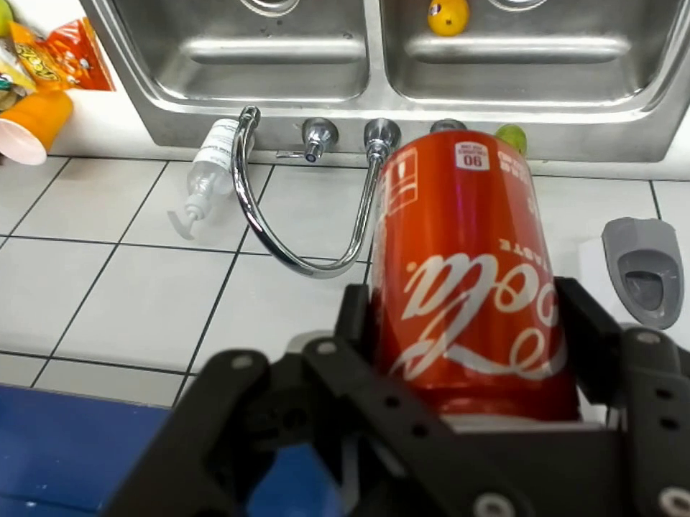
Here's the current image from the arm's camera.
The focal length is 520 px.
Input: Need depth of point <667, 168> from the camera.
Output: 30.3 in
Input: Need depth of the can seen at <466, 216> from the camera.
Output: 5.8 in
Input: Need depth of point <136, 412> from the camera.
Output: 10.7 in
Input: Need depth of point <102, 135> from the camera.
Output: 37.3 in
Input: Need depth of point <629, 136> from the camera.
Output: 28.9 in
